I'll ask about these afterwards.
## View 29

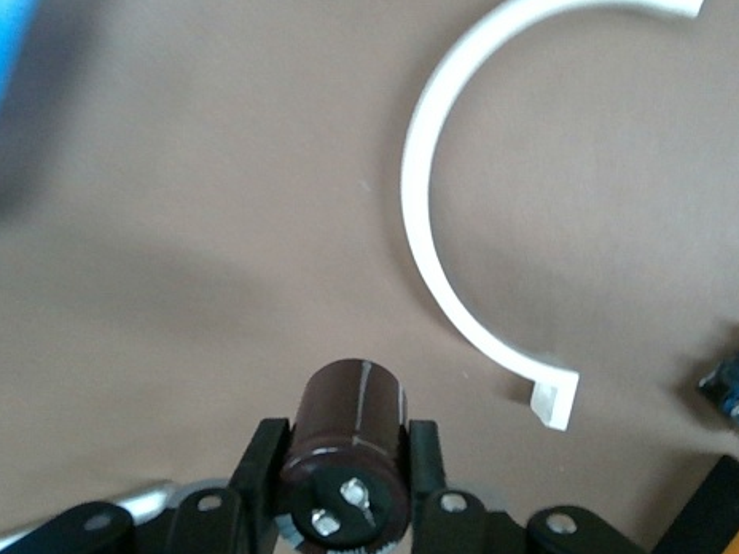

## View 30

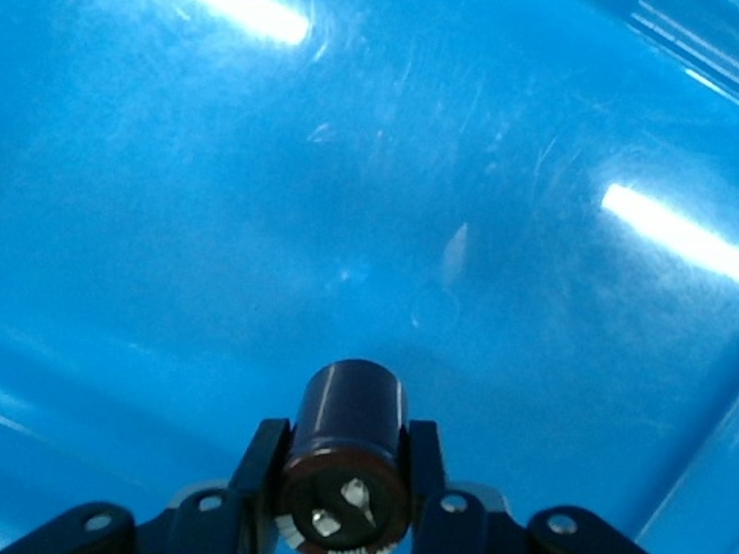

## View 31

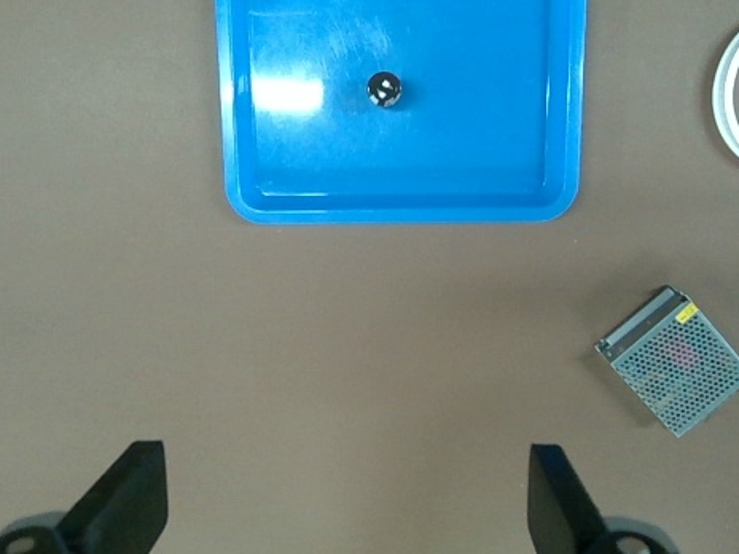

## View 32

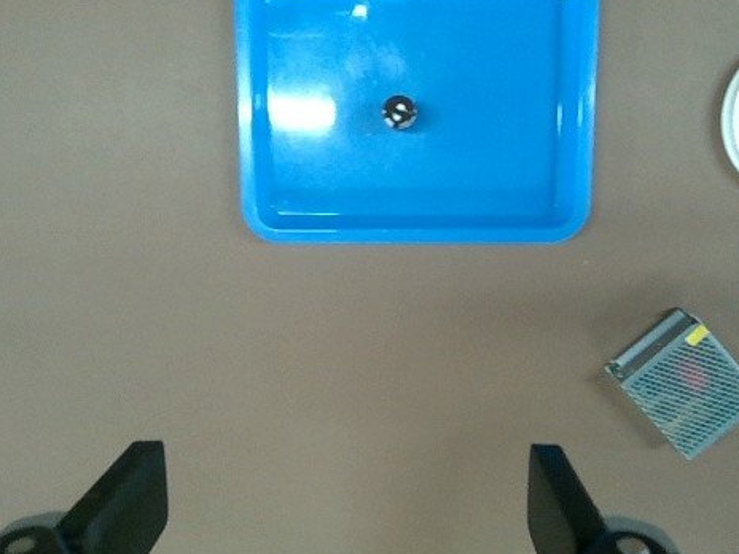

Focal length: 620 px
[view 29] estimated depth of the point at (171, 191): 0.248 m
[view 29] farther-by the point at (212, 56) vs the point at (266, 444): 0.087 m
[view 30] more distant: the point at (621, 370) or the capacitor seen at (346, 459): The point at (621, 370)
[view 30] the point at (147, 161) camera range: 0.195 m
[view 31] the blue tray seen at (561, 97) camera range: 0.563 m
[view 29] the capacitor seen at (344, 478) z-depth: 0.131 m
